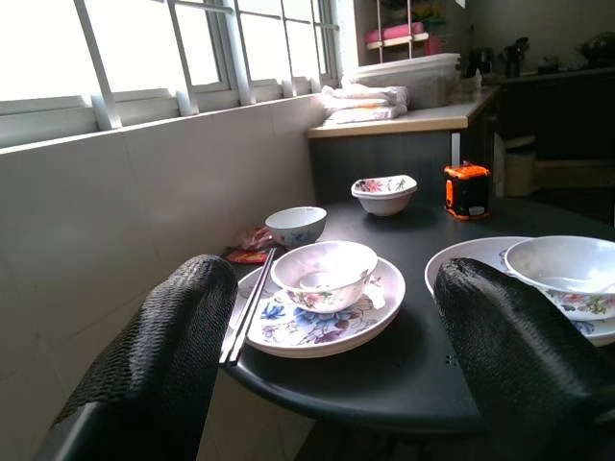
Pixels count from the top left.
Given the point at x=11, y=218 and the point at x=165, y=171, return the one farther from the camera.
point at x=165, y=171

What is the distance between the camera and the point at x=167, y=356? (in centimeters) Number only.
6.4

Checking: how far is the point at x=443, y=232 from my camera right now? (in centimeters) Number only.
68.2

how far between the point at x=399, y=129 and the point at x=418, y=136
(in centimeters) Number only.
4.7

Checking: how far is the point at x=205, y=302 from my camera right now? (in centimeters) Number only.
8.1

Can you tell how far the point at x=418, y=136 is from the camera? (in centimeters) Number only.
88.7

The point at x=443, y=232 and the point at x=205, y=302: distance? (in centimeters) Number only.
65.1

